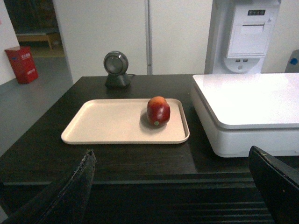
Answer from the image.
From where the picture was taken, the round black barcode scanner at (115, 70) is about 71.1 cm away.
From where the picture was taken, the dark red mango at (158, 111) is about 45.7 cm away.
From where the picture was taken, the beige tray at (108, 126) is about 49.0 cm away.
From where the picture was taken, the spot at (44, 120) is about 52.6 cm away.
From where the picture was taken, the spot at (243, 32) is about 54.8 cm away.
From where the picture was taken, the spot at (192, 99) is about 56.3 cm away.
